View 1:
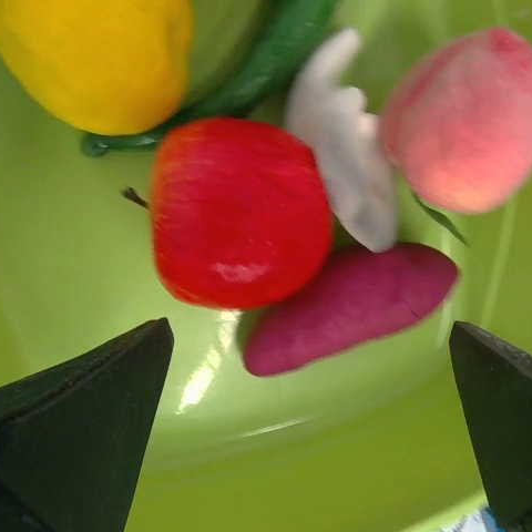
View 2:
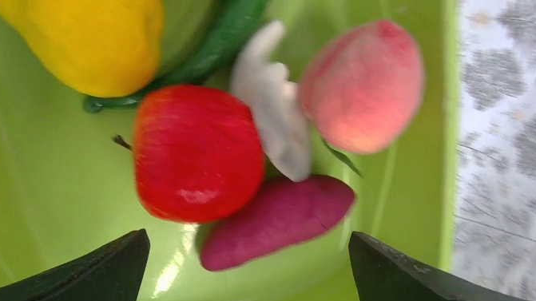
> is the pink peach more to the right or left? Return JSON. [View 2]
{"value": "right"}
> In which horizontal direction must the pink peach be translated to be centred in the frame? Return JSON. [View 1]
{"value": "left"}
